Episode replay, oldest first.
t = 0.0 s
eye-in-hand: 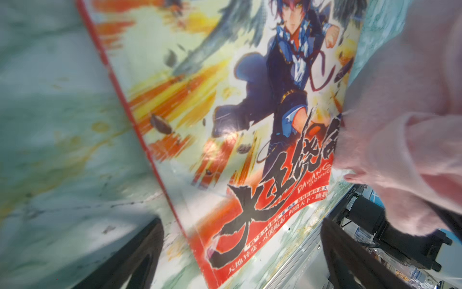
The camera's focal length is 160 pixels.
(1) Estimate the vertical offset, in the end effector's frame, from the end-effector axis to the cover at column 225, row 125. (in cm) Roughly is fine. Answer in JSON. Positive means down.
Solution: {"down_cm": -5}
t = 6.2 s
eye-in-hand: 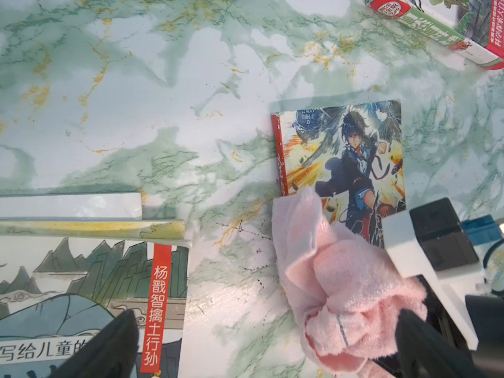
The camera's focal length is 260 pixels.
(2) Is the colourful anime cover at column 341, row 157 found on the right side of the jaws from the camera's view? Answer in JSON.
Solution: {"value": true}
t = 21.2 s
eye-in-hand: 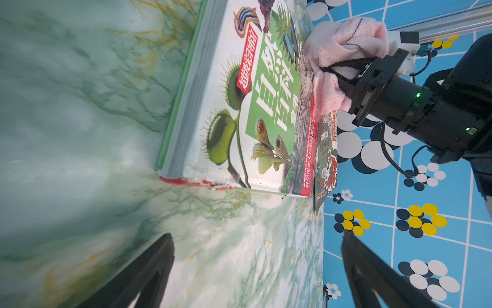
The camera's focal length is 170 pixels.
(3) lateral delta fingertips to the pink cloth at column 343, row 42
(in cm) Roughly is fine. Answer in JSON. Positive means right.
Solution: {"right_cm": 13}
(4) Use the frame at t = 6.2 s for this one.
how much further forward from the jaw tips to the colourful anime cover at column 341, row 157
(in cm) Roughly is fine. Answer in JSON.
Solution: {"value_cm": 19}
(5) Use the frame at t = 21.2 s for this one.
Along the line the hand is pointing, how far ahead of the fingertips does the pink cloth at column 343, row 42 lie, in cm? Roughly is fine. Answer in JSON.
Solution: {"value_cm": 23}
